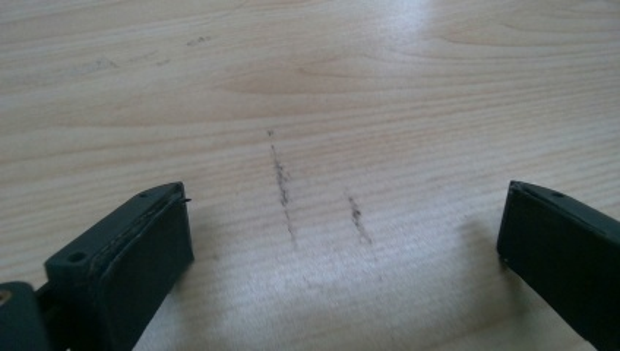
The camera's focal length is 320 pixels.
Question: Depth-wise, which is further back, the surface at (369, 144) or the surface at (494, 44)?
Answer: the surface at (494, 44)

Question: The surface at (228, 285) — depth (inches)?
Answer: 3.7 inches

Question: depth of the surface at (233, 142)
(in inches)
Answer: 4.5 inches

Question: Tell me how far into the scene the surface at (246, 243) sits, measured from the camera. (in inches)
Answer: 3.9 inches

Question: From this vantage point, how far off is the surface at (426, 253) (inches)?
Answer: 3.8 inches

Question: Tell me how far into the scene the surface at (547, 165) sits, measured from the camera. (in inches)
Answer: 4.3 inches

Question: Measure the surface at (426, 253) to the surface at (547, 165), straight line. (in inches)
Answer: 2.2 inches

